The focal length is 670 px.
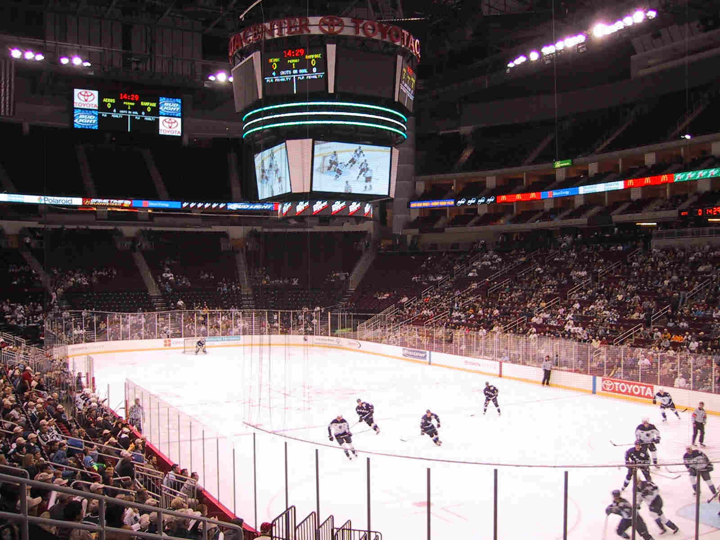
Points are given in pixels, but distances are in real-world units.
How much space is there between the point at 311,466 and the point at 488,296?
22.4 m

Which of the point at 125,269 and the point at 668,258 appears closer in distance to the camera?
the point at 668,258

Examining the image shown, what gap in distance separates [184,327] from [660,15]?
26935 millimetres

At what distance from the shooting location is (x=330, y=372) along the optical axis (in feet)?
92.5

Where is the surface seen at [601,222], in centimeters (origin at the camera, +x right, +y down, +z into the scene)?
(1310, -255, 3619)

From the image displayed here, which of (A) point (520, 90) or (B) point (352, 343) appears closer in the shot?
(B) point (352, 343)

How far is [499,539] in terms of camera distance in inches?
391

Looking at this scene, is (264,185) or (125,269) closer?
(264,185)

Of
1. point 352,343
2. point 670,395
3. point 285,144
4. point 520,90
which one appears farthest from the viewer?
point 520,90

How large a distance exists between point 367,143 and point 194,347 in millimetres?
16110

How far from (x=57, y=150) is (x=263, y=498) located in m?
39.3

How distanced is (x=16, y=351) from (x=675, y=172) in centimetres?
3014

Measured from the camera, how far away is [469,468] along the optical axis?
44.6 feet

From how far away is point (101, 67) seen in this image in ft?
118

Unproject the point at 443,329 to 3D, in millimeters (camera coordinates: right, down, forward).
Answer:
(3767, 2656, 30000)

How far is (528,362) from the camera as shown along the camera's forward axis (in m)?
25.4

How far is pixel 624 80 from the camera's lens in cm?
4081

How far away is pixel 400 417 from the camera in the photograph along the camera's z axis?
19.5 m

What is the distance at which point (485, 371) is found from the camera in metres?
27.5

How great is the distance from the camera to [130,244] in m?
44.6

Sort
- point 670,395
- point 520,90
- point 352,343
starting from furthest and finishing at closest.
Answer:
1. point 520,90
2. point 352,343
3. point 670,395

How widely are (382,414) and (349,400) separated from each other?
2410mm

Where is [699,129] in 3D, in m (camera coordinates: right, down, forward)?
(16.84, -6.98, 33.19)
